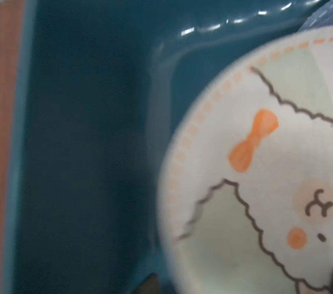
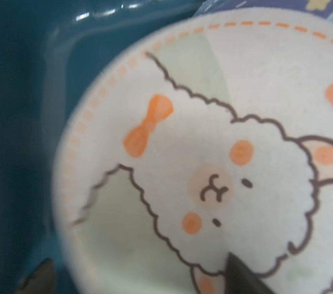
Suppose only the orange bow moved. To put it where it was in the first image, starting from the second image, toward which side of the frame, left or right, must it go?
right

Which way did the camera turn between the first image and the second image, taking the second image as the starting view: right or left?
left

